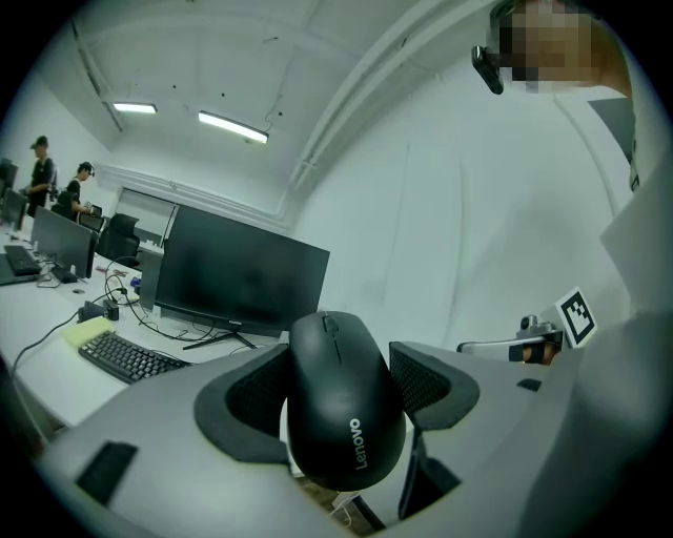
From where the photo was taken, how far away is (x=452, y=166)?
51.6 centimetres

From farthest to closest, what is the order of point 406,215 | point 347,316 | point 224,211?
1. point 224,211
2. point 406,215
3. point 347,316

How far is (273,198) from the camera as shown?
2.891 meters

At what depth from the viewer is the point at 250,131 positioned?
1.634m

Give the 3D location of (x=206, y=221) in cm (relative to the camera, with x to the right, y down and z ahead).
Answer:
(-44.3, -16.2, 43.7)

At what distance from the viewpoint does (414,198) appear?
671 mm

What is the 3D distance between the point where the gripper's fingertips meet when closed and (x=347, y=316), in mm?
19

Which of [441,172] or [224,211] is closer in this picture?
[441,172]

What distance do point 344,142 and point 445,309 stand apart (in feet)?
8.552

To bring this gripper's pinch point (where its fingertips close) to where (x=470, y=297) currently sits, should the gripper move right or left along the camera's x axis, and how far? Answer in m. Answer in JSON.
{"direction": "right", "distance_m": 0.381}

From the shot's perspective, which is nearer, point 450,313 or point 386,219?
point 450,313

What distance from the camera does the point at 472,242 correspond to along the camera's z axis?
41.2 cm

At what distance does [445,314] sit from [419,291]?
130mm

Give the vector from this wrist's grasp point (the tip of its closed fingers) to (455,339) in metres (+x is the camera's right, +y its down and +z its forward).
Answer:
(0.337, 0.155, 0.267)

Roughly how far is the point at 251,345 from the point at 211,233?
1.421 feet

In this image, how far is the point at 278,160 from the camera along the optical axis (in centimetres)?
267.3

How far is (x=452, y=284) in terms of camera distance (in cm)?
44.1

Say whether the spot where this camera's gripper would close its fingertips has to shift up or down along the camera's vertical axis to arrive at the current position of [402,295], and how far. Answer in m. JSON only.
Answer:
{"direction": "down", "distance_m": 0.054}

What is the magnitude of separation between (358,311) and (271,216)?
285.9cm

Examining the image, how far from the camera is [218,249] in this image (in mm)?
460

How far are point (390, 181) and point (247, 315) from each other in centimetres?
102.3

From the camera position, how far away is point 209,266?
1.467 feet

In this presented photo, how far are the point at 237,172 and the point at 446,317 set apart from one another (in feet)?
11.782

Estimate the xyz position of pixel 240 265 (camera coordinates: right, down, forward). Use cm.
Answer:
(-33.6, -1.2, 49.9)

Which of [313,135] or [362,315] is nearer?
[362,315]

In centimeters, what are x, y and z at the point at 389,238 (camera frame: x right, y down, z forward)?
(25.8, -15.3, 75.7)

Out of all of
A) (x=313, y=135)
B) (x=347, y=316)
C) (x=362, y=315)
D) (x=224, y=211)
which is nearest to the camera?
(x=347, y=316)
